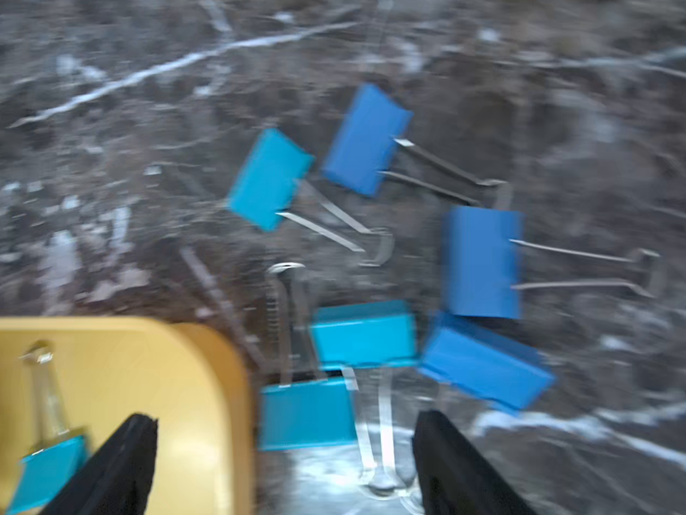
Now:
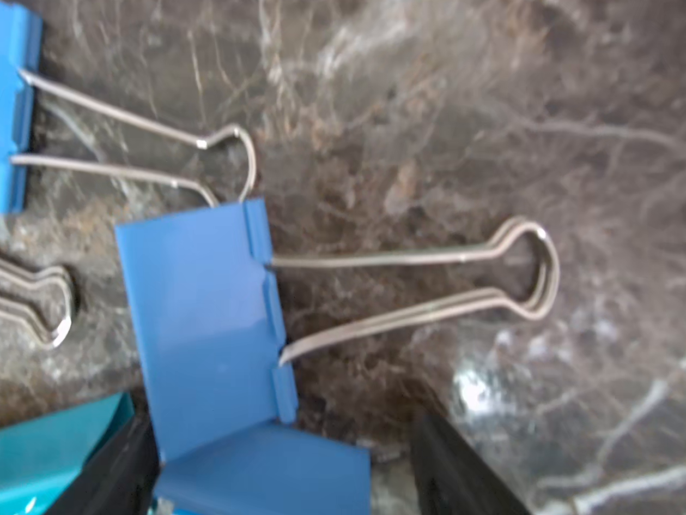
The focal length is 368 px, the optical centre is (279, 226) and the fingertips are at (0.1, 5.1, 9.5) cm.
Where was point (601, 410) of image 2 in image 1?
[680, 357]
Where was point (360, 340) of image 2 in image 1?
[552, 291]
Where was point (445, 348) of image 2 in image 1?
[593, 308]
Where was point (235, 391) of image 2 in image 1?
[490, 296]
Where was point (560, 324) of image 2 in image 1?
[660, 307]
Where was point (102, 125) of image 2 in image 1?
[426, 166]
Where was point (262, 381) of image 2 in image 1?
[502, 295]
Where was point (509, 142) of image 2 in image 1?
[639, 213]
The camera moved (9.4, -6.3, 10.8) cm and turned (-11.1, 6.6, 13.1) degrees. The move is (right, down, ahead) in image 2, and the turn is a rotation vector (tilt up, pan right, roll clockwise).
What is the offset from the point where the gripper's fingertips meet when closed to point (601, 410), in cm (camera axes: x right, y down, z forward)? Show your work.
Same point in image 1: (680, 357)
Lens distortion: small
Without the rotation = (680, 357) rotated by (11.1, -6.6, -13.1) degrees = (598, 196)
Parallax in y = 196 - 410 = -214 px
Pixels from centre = 196 - 226 = -30 px
Depth = (focal length × move down - pixels from centre × move ahead) / parallax = (368 × (-6.3) - (-30) × 10.8) / (-214) = (-2318.4 - (-324)) / (-214) = -1994.4 / (-214) = 9.3 cm
Right of the camera ≈ 8.2 cm
Down from the camera ≈ 4.4 cm
Offset = (right, down, depth) - fingertips = (8.2, 4.4, 9.3) - (0.1, 5.1, 9.5) = (8.1, -0.7, -0.2) cm
Between the fingers? no
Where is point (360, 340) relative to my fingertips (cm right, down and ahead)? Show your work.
Same point in image 1: (552, 291)
Lens distortion: small
Without the rotation = (552, 291) rotated by (11.1, -6.6, -13.1) degrees = (491, 163)
Parallax in y = 163 - 340 = -177 px
Pixels from centre = 163 - 226 = -63 px
Depth = (focal length × move down - pixels from centre × move ahead) / parallax = (368 × (-6.3) - (-63) × 10.8) / (-177) = (-2318.4 - (-680.4)) / (-177) = -1638 / (-177) = 9.3 cm
Right of the camera ≈ 2.1 cm
Down from the camera ≈ 2.7 cm
Offset = (right, down, depth) - fingertips = (2.1, 2.7, 9.3) - (0.1, 5.1, 9.5) = (2.0, -2.4, -0.2) cm
Between the fingers? no
